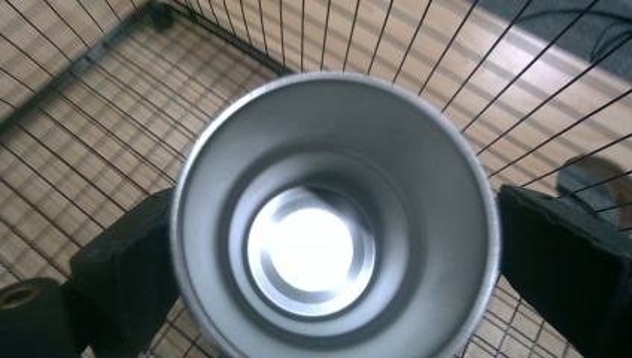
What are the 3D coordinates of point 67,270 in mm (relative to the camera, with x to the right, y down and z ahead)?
(-119, 44, 154)

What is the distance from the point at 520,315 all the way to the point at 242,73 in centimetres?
19.8

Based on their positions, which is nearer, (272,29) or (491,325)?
(491,325)

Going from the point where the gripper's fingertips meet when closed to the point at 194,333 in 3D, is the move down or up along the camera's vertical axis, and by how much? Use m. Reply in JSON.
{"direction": "down", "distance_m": 0.065}

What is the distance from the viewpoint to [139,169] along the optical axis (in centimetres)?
17.3

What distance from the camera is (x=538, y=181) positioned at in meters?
0.183

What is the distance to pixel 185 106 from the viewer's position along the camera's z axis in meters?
0.186

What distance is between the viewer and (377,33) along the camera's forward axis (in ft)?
0.698

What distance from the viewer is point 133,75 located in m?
0.192

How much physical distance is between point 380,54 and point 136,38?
0.154 metres

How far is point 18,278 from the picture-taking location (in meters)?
0.152

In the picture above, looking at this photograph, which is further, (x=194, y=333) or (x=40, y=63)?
(x=40, y=63)

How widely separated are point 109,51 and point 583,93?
295 mm

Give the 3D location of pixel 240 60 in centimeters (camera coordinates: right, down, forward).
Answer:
(-4.5, -7.2, 19.7)

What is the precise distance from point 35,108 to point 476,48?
0.268m

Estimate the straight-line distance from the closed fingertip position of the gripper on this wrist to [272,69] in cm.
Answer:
11.5

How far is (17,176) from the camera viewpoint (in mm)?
167

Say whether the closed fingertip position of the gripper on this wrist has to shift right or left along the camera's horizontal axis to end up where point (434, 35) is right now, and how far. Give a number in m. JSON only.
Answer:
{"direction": "right", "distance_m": 0.070}

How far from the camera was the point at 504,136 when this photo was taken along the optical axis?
0.627 ft

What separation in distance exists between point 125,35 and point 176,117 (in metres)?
0.069

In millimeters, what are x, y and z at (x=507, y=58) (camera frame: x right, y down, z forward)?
(124, -78, 208)

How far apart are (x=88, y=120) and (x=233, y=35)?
0.096m

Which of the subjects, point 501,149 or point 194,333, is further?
point 501,149

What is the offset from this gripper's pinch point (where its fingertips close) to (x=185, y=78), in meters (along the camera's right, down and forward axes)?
(-0.086, -0.066, 0.080)

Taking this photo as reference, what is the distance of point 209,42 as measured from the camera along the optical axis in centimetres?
20.0
